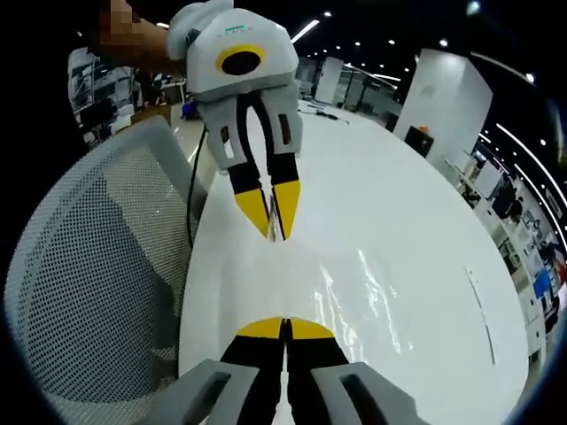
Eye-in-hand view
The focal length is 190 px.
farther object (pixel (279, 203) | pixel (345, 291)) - Pixel (345, 291).
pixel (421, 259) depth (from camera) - 0.29 meters.
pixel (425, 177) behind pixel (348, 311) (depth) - 0.46 meters.
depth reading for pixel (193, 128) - 2.66 meters.
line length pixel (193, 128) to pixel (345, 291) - 3.44 meters.
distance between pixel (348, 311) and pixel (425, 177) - 0.81 meters.
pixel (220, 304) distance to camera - 0.19 meters.
